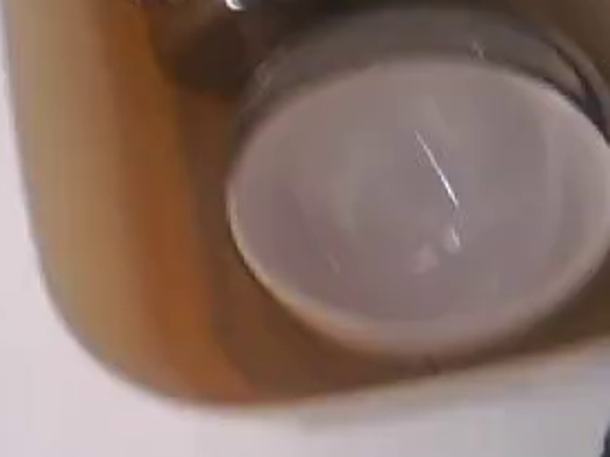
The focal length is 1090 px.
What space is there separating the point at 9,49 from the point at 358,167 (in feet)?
0.346

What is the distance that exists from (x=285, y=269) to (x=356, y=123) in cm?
4.9

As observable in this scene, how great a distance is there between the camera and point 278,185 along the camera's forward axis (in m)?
0.315

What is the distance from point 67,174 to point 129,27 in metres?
0.099

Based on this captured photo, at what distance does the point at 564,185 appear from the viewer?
0.308m

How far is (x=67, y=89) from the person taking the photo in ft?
1.008

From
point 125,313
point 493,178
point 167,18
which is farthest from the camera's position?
point 167,18

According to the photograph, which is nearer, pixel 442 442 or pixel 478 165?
pixel 478 165

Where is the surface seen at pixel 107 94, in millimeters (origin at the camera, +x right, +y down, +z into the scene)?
(-63, -43, 341)

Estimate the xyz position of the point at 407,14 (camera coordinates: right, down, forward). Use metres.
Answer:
(0.030, -0.063, 0.325)

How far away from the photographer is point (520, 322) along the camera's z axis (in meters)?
0.301

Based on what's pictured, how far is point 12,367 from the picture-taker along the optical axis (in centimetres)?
40.9

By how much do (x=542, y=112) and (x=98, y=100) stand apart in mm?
130

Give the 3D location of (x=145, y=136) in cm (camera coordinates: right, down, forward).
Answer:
(-5.5, -3.2, 37.4)

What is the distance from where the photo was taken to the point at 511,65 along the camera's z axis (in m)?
0.316

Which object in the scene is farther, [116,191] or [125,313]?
[116,191]

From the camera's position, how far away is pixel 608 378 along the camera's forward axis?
1.280ft

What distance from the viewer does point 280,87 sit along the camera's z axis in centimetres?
32.6

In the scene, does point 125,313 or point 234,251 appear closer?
point 125,313

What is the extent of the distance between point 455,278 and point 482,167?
3.3cm

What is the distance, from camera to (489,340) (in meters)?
0.304

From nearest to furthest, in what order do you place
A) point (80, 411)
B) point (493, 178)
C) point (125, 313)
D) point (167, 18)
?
point (125, 313)
point (493, 178)
point (167, 18)
point (80, 411)

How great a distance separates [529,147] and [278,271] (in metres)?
0.078
